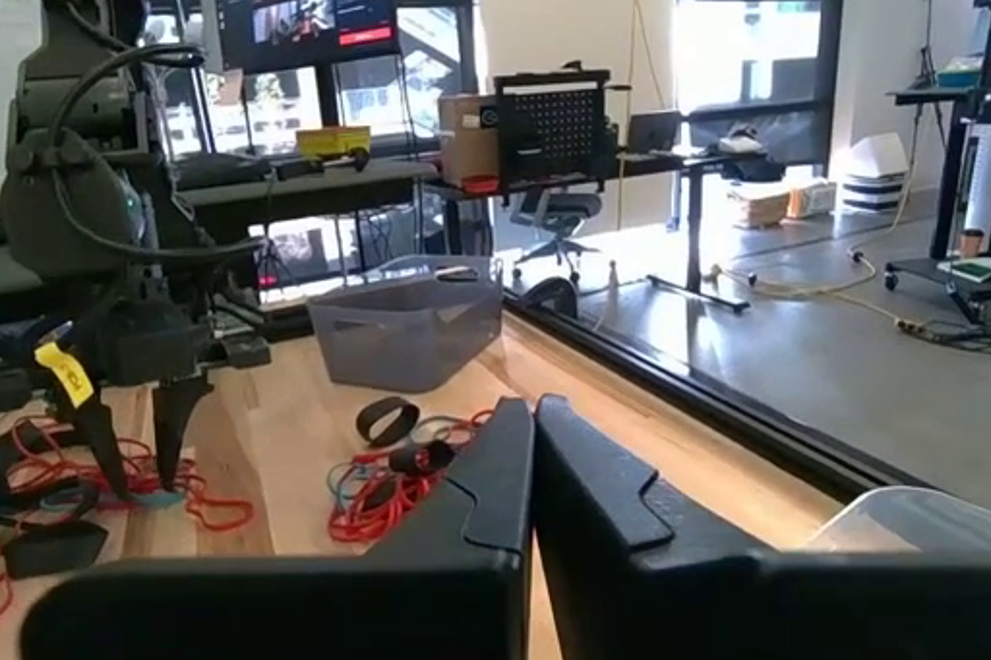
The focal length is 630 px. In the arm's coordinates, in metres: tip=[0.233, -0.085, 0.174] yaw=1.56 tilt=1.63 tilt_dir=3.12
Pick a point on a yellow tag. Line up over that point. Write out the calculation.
Yellow tag: at (59, 362)
Where the gripper would land: below the picture
Error right in the picture ≈ -0.260 m
Error up in the picture ≈ 0.243 m
Picture right, in the arm's axes = (cos(yaw), sin(yaw)) = (cos(1.56), sin(1.56)) = (0.011, 1.000)
Picture up, in the arm's axes = (-sin(yaw), cos(yaw)) = (-1.000, 0.011)
Move = error right · picture right + error up · picture up = -0.260 · (0.011, 1.000) + 0.243 · (-1.000, 0.011) = (-0.246, -0.257) m
New position = tip + move = (0.233, -0.085) + (-0.246, -0.257) = (-0.013, -0.342) m
Length of the move = √((-0.246)² + (-0.257)²) = 0.356 m
Lined up to begin with (within 0.02 m)? 0.356 ≥ 0.02, so no
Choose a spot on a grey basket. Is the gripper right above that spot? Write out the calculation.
Grey basket: at (411, 324)
Where the gripper would land: below the picture
Error right in the picture ≈ -0.074 m
Error up in the picture ≈ 0.422 m
Picture right, in the arm's axes = (cos(yaw), sin(yaw)) = (cos(1.56), sin(1.56)) = (0.011, 1.000)
Picture up, in the arm's axes = (-sin(yaw), cos(yaw)) = (-1.000, 0.011)
Move = error right · picture right + error up · picture up = -0.074 · (0.011, 1.000) + 0.422 · (-1.000, 0.011) = (-0.423, -0.069) m
New position = tip + move = (0.233, -0.085) + (-0.423, -0.069) = (-0.190, -0.154) m
Length of the move = √((-0.423)² + (-0.069)²) = 0.429 m
Lined up (within 0.02 m)? 0.429 ≥ 0.02, so no
